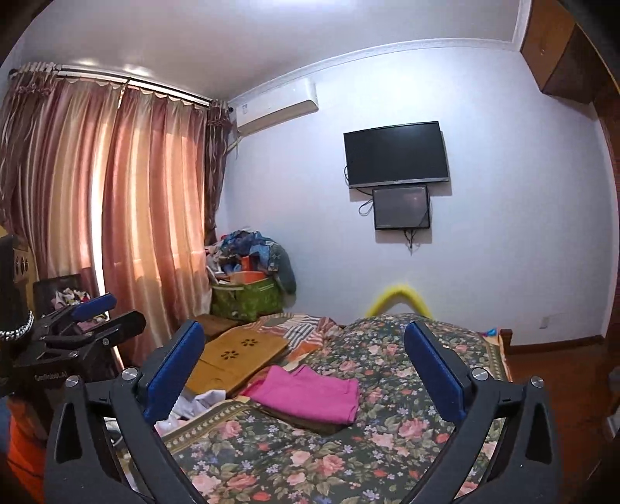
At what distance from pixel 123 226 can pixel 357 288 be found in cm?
180.0

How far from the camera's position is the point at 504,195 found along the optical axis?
3.808 ft

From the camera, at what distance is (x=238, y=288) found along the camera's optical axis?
5.783ft

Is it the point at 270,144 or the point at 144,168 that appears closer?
the point at 144,168

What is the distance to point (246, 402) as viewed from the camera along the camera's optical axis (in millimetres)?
586

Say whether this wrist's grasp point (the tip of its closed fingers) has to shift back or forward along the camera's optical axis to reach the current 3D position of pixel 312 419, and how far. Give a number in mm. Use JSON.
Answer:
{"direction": "forward", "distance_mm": 316}

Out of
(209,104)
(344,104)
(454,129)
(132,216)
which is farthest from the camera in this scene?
(209,104)

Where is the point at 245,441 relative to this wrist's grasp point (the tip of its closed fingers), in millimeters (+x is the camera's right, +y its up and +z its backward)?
(-127, -360, -262)

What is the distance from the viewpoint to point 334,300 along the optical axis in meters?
1.896

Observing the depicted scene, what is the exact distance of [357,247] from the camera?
1.754 m

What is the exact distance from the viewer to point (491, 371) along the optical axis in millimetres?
471

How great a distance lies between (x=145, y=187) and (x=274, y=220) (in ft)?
3.786

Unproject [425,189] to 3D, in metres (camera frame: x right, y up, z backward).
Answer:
(0.805, 0.450, -1.389)

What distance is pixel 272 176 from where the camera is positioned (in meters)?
2.043

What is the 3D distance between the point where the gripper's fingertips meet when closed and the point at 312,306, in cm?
191.6

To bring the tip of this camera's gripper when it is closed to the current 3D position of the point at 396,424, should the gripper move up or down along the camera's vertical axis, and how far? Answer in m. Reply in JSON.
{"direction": "down", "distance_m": 0.346}

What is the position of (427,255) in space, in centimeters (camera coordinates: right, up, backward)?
(86.0, 1.0, -150.7)

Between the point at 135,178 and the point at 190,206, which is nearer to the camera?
the point at 135,178

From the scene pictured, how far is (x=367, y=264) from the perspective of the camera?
173.3 centimetres

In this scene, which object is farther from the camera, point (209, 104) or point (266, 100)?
point (209, 104)

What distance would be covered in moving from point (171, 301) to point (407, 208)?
1840 mm

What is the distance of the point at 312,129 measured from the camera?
5.899 ft

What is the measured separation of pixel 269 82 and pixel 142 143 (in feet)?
4.333

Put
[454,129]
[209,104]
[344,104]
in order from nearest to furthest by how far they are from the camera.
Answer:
[454,129]
[344,104]
[209,104]

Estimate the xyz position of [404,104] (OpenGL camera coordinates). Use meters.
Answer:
(0.753, 1.136, -1.405)

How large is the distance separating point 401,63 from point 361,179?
1109 mm

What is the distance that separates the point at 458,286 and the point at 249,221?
187.4cm
